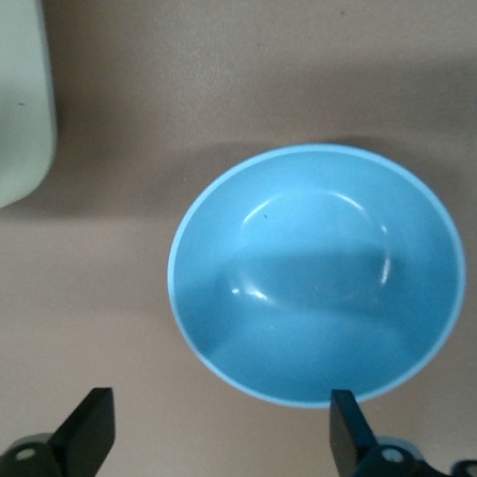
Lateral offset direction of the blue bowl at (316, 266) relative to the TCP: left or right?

right

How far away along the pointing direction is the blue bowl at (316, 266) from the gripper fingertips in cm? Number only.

7.5

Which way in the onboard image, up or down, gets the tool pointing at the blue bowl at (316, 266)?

up

